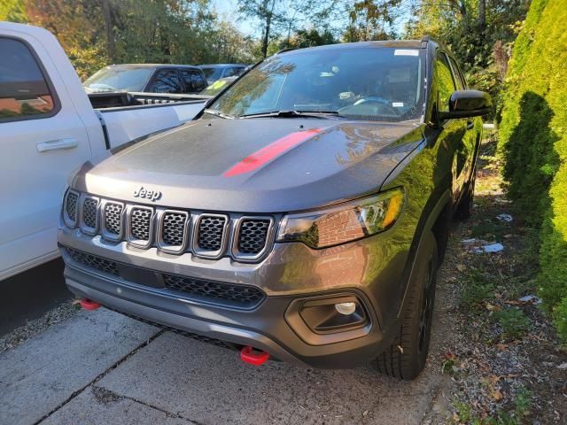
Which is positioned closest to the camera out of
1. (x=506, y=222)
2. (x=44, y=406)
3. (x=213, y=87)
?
(x=44, y=406)

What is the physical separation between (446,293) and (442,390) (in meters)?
1.14

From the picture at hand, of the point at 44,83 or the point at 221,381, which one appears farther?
the point at 44,83

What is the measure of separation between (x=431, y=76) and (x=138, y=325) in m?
2.55

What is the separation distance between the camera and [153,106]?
4.06m

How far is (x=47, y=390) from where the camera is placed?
8.15ft

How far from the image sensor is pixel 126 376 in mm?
2578

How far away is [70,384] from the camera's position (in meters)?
2.53

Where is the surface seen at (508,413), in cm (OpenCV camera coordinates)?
(110, 98, 218)

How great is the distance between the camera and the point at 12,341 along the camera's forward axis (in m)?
2.97

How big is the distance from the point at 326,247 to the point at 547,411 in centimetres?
146

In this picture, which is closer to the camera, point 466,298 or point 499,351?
point 499,351

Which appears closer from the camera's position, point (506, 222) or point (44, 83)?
point (44, 83)

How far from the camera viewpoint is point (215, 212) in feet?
6.00

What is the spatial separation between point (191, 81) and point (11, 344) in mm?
7693

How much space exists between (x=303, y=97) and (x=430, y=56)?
912 mm

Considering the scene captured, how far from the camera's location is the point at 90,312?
3.27 metres

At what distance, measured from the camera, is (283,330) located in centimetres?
177

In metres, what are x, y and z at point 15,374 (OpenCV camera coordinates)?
(-1.58, 0.96, 2.64)

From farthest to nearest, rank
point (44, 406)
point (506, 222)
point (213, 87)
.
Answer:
point (213, 87), point (506, 222), point (44, 406)

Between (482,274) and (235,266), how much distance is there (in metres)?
2.53

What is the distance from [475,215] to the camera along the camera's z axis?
16.6 ft

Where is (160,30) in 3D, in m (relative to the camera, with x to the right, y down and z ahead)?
(-5.18, -7.68, 18.89)
